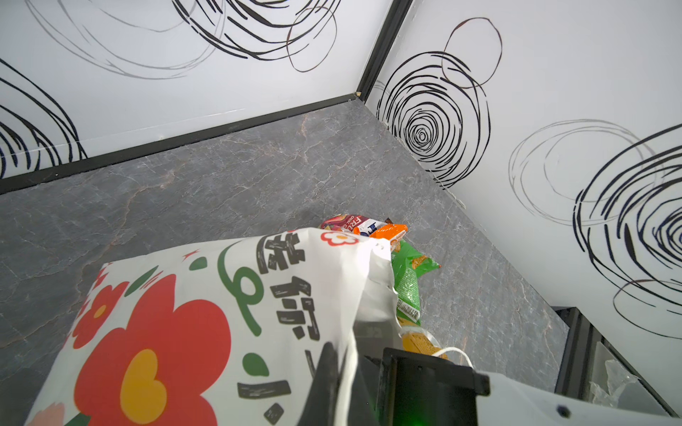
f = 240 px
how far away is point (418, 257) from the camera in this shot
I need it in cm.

37.6cm

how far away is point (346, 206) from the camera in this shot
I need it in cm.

46.5cm

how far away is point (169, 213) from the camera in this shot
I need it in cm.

34.6cm

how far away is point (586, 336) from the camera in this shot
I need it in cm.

50.7cm

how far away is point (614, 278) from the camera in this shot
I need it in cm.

47.1cm

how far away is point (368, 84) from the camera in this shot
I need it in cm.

67.4cm

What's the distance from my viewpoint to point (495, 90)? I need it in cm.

49.2cm

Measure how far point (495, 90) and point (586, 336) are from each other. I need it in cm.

52.5cm

